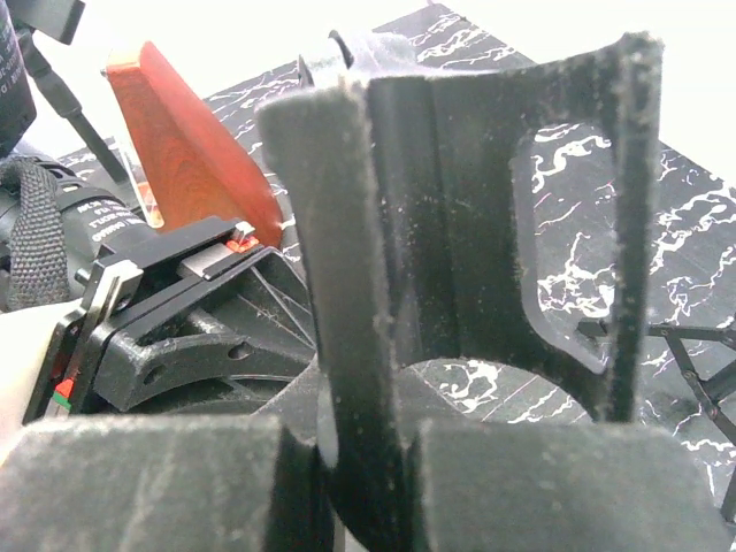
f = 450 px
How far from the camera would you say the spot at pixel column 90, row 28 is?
Close to 0.551 m.
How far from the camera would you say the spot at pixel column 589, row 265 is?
Close to 0.401 m.
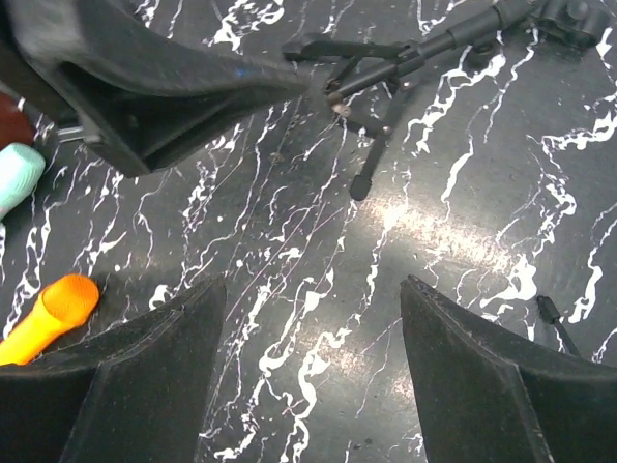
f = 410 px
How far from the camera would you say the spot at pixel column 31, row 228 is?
Close to 0.453 m.
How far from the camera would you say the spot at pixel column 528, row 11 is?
Close to 0.334 m.
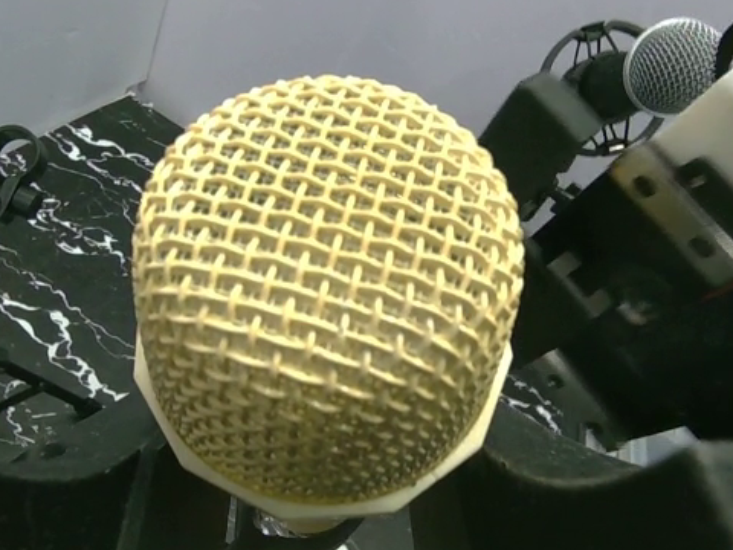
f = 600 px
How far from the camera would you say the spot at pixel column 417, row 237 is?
Close to 0.064 m.
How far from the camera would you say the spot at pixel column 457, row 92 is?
Close to 0.701 m.
